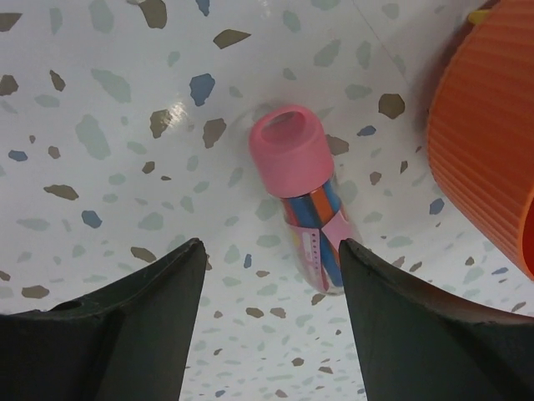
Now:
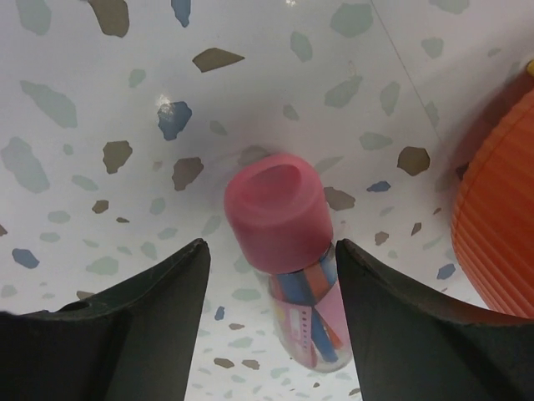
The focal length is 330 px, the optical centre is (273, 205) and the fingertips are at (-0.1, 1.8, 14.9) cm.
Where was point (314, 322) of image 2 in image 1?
[322, 244]
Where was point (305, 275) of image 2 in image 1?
[313, 199]
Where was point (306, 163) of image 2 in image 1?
[308, 109]
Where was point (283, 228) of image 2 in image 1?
[292, 157]
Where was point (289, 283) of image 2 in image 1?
[299, 208]
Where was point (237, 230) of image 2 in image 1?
[260, 166]
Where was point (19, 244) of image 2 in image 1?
[87, 206]
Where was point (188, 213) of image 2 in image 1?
[217, 167]
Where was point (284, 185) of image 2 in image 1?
[294, 127]
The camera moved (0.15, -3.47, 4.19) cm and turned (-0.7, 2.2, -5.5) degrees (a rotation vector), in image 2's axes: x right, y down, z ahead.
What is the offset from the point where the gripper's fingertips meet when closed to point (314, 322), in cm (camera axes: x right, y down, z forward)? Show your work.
Same point in image 1: (322, 244)
Lens distortion: small
Without the rotation = (322, 244) rotated by (0.7, -2.2, 5.5) degrees = (305, 244)
Shift in y = 244 - 322 = -78 px
Pixels from centre = 244 - 205 = 39 px
Depth = (focal length * move down - pixels from centre * move ahead) / shift = (330 * (-3.47) - 39 * 4.19) / (-78) = (-1145.1 - 163.41) / (-78) = -1308.51 / (-78) = 16.8 cm
Right of the camera = (x - centre x) * depth / focal length = (314 - 273) * 16.8 / 330 = 2.1 cm
Down from the camera = (y - centre y) * depth / focal length = (322 - 205) * 16.8 / 330 = 6.0 cm
Offset = (right, down, depth) - fingertips = (2.1, 6.0, 16.8) - (-0.1, 1.8, 14.9) = (2.2, 4.2, 1.9) cm
Would the fingertips close on that exact spot? no
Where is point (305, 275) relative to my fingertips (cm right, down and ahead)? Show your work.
Same point in image 1: (313, 199)
Lens distortion: small
Without the rotation = (313, 199) rotated by (0.7, -2.2, 5.5) degrees = (301, 198)
Shift in y = 198 - 275 = -77 px
Pixels from centre = 198 - 205 = -7 px
Depth = (focal length * move down - pixels from centre * move ahead) / shift = (330 * (-3.47) - (-7) * 4.19) / (-77) = (-1145.1 - (-29.33)) / (-77) = -1115.77 / (-77) = 14.5 cm
Right of the camera = (x - centre x) * depth / focal length = (305 - 273) * 14.5 / 330 = 1.4 cm
Down from the camera = (y - centre y) * depth / focal length = (275 - 205) * 14.5 / 330 = 3.1 cm
Offset = (right, down, depth) - fingertips = (1.4, 3.1, 14.5) - (-0.1, 1.8, 14.9) = (1.5, 1.3, -0.4) cm
Would the fingertips close on that exact spot? yes
